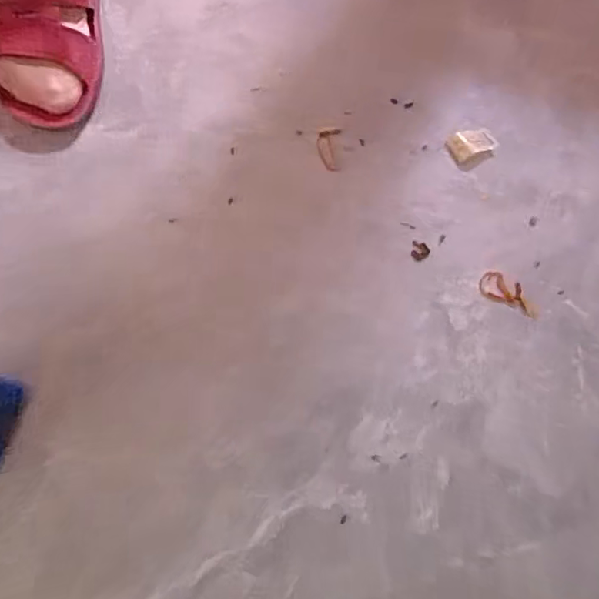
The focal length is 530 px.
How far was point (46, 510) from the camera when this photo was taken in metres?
0.386

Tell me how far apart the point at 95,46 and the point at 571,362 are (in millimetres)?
503

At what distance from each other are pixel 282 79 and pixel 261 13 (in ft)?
0.270

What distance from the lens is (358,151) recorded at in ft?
1.563

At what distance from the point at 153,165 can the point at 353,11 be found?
26.3 centimetres

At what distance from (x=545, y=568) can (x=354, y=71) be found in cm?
44.4

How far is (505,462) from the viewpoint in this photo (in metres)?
0.395

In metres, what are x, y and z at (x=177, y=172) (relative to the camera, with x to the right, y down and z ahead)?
(-0.108, -0.113, 0.471)

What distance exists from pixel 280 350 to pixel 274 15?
0.339 metres

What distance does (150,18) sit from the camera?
51.7cm

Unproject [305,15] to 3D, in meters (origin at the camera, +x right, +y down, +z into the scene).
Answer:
(0.006, -0.285, 0.534)

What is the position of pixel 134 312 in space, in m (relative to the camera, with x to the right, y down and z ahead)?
(-0.135, 0.011, 0.434)

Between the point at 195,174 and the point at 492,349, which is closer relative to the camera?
the point at 492,349

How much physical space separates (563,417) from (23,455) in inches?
15.94

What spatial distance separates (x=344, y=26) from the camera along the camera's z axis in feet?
1.750

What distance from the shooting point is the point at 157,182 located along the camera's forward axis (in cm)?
46.7

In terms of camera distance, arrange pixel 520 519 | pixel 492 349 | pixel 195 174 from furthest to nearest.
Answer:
pixel 195 174 > pixel 492 349 > pixel 520 519

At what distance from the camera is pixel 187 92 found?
492mm

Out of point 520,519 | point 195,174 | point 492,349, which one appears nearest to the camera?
point 520,519

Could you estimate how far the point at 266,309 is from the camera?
442 mm

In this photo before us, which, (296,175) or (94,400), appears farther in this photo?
(296,175)

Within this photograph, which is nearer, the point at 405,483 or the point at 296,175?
the point at 405,483

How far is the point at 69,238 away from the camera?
0.446 metres
